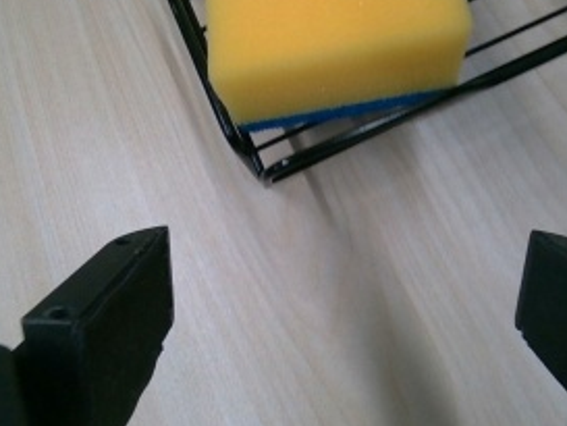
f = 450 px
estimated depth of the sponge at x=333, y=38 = 11.9 cm
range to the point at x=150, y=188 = 19.5 cm
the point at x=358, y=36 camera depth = 11.8 cm
